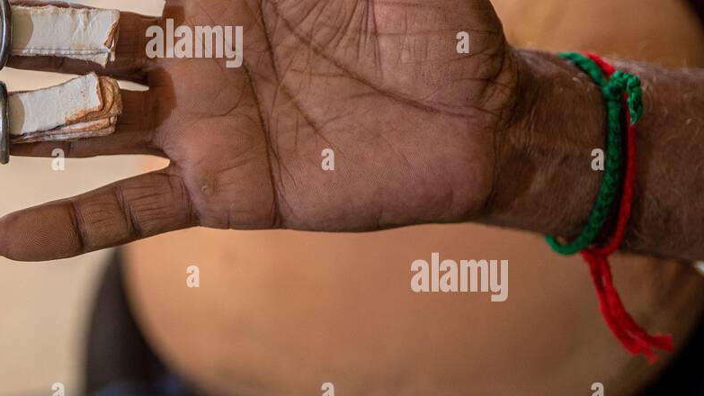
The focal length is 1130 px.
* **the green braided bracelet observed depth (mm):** 349
